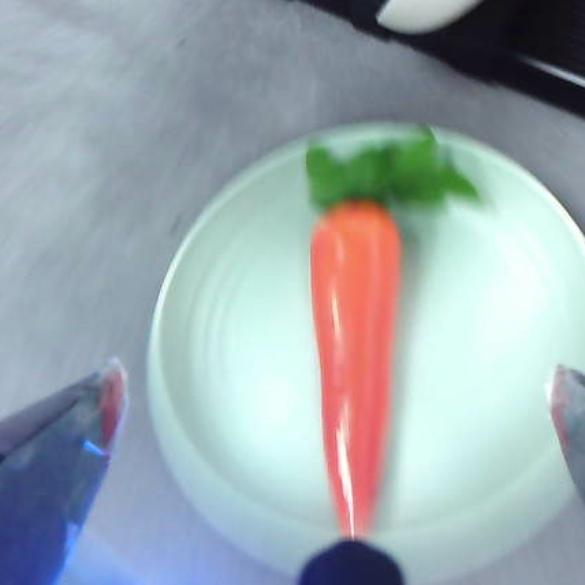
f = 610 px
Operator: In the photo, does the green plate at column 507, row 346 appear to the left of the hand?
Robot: No
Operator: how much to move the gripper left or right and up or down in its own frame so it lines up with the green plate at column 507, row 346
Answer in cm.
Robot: 7.5 cm to the right; 6.2 cm down
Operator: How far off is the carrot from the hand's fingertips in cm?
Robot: Roughly 13.0 cm
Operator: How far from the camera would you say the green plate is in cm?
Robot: Roughly 27.7 cm
